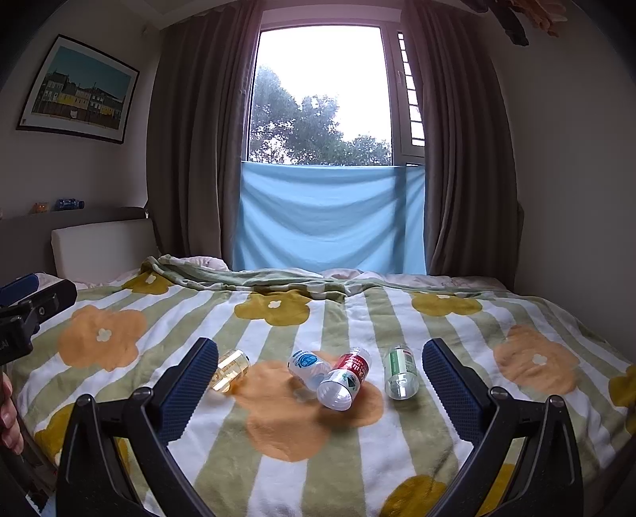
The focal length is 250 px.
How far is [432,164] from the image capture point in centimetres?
105.8

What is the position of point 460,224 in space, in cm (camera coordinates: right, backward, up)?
(72.8, -108.3, 23.9)

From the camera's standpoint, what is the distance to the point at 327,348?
566 mm

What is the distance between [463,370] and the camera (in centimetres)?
8.1

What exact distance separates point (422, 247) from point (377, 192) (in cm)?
39.7

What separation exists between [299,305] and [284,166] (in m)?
0.86

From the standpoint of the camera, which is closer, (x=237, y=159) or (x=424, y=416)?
(x=424, y=416)

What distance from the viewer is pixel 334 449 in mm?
277

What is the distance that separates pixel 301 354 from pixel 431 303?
0.47 meters

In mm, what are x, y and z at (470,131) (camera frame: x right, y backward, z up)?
(804, -944, 742)

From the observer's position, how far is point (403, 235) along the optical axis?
1.31 m

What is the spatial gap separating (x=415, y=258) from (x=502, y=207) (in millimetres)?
606

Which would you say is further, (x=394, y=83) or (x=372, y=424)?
(x=394, y=83)

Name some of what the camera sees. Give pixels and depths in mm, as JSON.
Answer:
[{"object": "blue-labelled cup", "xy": [308, 368], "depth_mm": 406}, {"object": "orange-tinted cup", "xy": [231, 370], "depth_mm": 396}, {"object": "red-labelled cup", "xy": [346, 380], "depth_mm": 353}, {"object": "green-labelled cup", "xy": [400, 372], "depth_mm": 369}, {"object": "flowered blanket", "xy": [302, 457], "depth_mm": 265}, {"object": "blue cloth", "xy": [330, 219], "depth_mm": 1309}]

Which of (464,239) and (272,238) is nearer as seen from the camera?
(464,239)

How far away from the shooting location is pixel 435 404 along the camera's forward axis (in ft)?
1.13

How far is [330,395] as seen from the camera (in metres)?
0.34

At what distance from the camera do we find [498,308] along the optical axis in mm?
603
